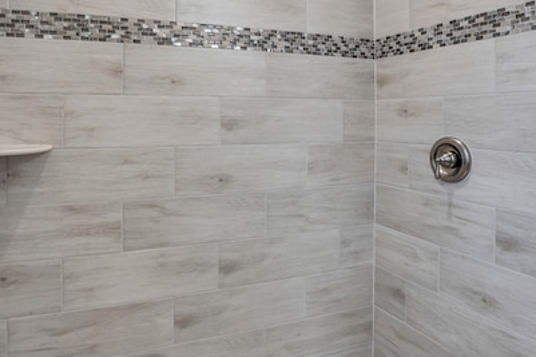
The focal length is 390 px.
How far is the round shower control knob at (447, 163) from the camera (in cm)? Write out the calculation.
Endpoints: (450, 136), (450, 183)
Actual size ~ 16.6 cm
Size in the image = 183 - 136 = 47 px
Distance = focal length * actual size / size in the image = 390 * 16.6 / 47 = 137.7 cm
